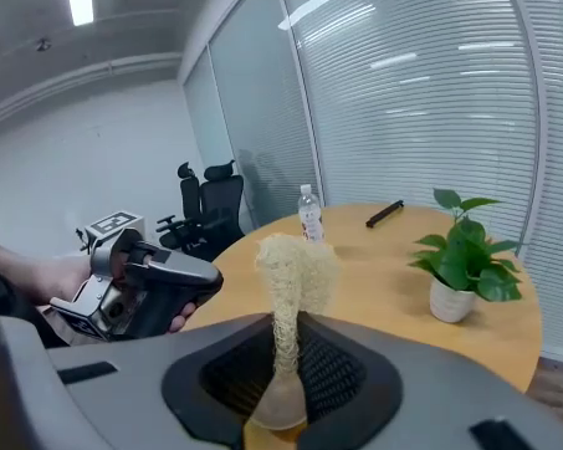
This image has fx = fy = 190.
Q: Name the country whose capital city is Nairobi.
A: Nairobi is the capital of Kenya.
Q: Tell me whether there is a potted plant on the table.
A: Yes, there is.
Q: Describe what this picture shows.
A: A gripper holds a pale, fibrous object with a smooth base near a round wooden table, with office chairs, a hand holding a gripper device and glass partitions with blinds around it.
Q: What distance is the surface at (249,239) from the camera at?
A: roughly 32.9 inches
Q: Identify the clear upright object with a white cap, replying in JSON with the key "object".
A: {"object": "plastic bottle"}
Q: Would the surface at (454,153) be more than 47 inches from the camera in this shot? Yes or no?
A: no
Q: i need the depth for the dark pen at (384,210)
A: roughly 28.2 inches
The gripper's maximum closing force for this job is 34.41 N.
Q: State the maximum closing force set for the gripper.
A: The maximum closing force is 34.41 N.
